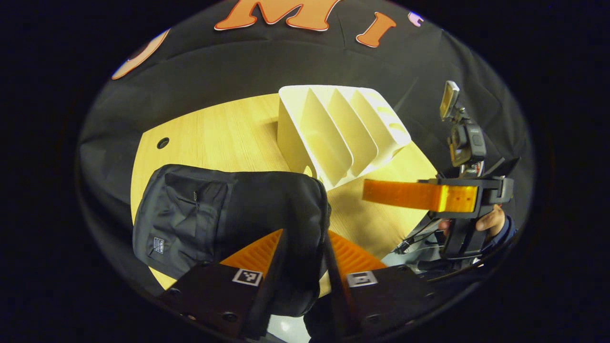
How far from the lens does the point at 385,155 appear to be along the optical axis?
0.38 metres

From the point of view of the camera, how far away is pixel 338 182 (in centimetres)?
37.7

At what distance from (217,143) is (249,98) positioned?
0.26m

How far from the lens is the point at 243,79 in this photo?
39.7 centimetres

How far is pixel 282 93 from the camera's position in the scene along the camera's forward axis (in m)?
0.28

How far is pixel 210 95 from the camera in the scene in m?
0.39

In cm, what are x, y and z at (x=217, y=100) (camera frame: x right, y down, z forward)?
(-31.2, -30.4, 42.9)

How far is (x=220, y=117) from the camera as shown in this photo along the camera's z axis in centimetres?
41.8

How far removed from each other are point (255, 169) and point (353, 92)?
37.4 centimetres

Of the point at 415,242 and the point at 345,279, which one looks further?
the point at 415,242

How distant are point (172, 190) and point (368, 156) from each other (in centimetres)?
43.8

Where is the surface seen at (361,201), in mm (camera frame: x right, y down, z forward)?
(152, 80, 369)

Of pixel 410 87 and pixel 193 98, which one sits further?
pixel 410 87

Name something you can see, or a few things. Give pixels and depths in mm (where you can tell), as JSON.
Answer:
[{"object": "white bookshelf", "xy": [338, 133]}, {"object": "wooden table", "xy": [228, 133], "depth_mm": 395}, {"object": "black schoolbag", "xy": [214, 214]}]

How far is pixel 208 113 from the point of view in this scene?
0.42 meters

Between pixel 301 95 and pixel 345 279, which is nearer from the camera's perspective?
pixel 345 279

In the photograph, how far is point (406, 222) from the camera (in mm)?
363

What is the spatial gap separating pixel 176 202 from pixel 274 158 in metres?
0.27
